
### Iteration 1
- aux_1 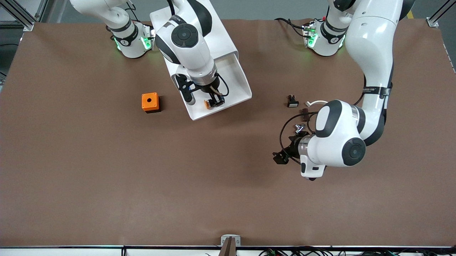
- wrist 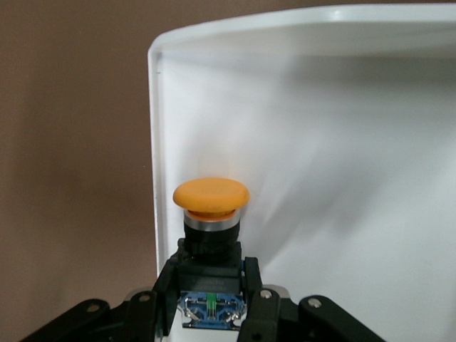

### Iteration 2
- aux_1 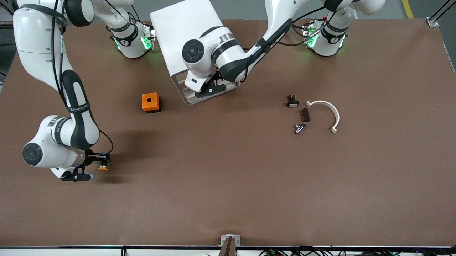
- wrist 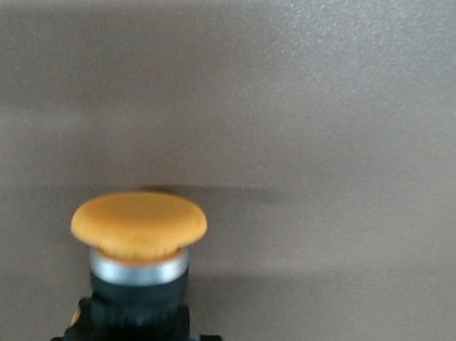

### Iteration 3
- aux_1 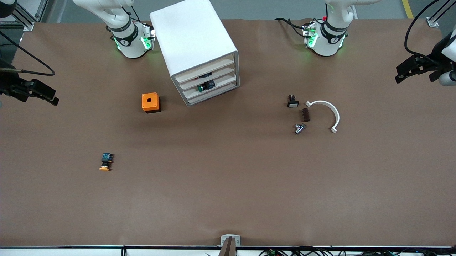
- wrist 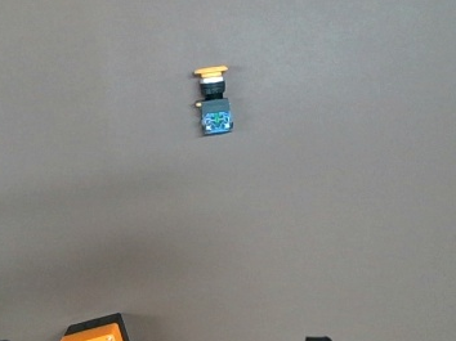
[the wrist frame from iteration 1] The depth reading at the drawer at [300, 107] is 15 centimetres.
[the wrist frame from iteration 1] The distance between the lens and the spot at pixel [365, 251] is 17 centimetres.
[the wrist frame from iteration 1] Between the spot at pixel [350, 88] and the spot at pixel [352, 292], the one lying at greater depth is the spot at pixel [352, 292].
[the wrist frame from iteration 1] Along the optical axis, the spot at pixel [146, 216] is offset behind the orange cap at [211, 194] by 7 centimetres.
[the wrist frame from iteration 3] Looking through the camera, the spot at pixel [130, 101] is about 60 centimetres away.
